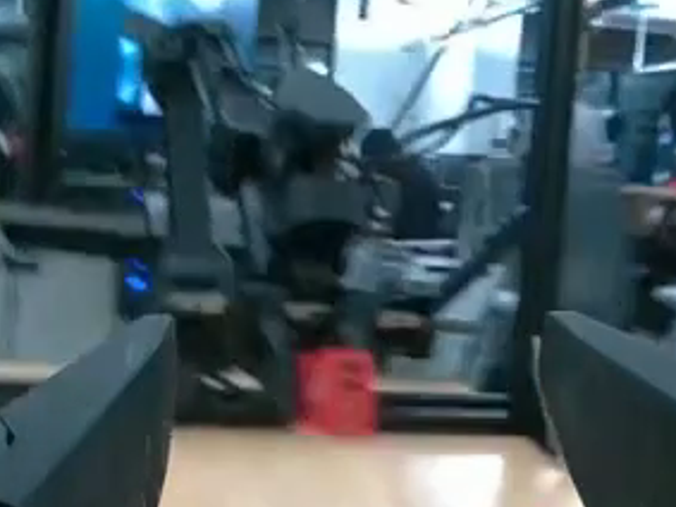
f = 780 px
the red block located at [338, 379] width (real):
4.0 cm
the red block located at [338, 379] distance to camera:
40.9 cm
